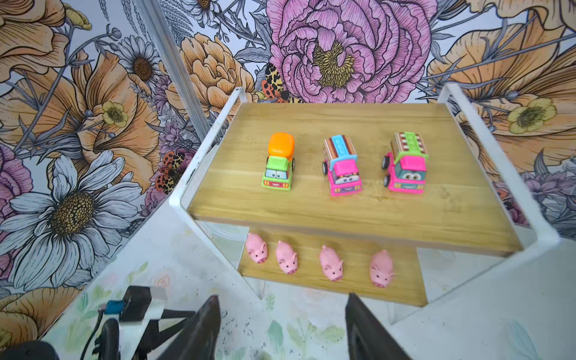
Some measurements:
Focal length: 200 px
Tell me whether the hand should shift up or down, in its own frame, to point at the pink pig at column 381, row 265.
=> Down
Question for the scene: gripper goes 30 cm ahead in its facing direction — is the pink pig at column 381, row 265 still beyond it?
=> No
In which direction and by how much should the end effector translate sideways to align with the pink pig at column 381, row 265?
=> Right 14.8 cm
